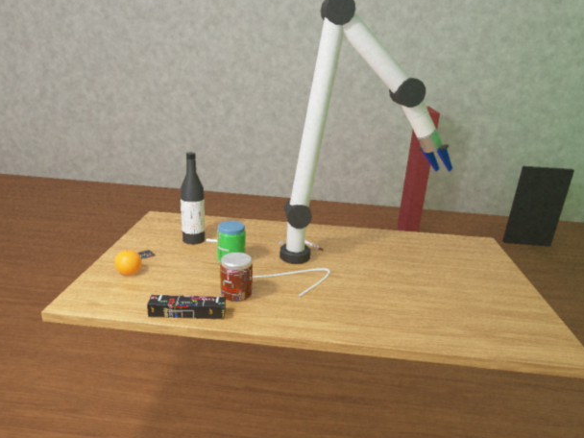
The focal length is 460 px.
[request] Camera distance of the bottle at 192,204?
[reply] 1.46 m
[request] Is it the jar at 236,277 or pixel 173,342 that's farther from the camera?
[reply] Pixel 173,342
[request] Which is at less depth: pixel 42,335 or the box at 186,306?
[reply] The box at 186,306
